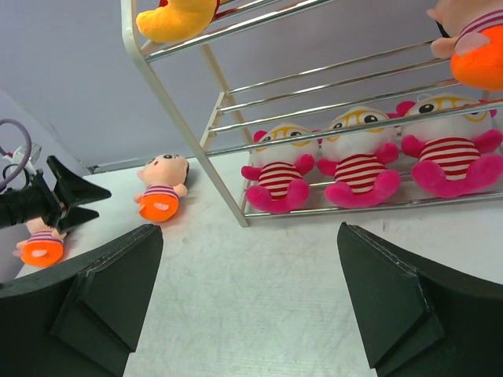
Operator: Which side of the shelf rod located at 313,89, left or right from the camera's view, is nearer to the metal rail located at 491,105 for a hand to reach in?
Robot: right
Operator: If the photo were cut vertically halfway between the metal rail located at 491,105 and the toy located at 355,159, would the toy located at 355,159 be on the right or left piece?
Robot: left
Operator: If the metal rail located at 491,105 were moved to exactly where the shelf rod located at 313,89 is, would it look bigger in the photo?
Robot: no
